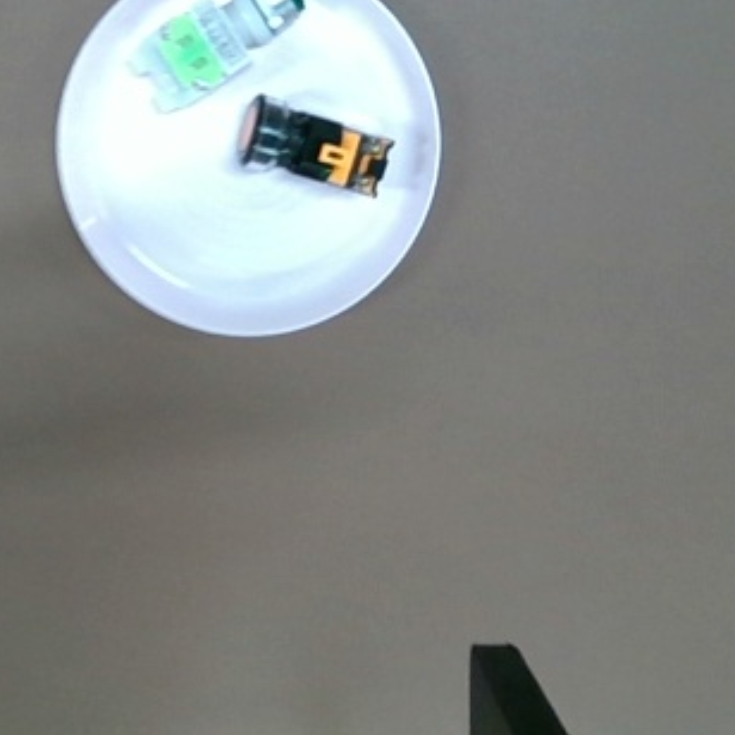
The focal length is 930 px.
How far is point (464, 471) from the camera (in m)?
0.52
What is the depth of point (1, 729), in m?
0.56
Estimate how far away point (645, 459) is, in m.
0.52
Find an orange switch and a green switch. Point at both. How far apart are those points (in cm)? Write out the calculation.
Orange switch: pixel (318, 149), depth ≈ 43.3 cm
Green switch: pixel (201, 44), depth ≈ 42.2 cm
Offset across the image ≈ 7.1 cm
Depth offset = 43.3 - 42.2 = 1.1 cm
Distance = √(offset across the image² + depth offset²) = √(7.1² + 1.1²) = 7.2 cm
